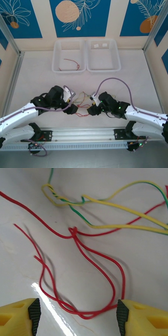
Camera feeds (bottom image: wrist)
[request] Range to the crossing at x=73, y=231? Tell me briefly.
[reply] Seen from the camera, the crossing at x=73, y=231 lies at a depth of 19.8 centimeters.
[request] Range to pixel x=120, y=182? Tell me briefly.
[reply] Seen from the camera, pixel x=120, y=182 lies at a depth of 20.9 centimeters.
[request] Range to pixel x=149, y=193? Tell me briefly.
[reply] Seen from the camera, pixel x=149, y=193 lies at a depth of 19.3 centimeters.
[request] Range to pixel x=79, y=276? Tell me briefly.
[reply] Seen from the camera, pixel x=79, y=276 lies at a depth of 18.4 centimeters.
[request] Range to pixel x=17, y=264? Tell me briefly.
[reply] Seen from the camera, pixel x=17, y=264 lies at a depth of 21.3 centimeters.
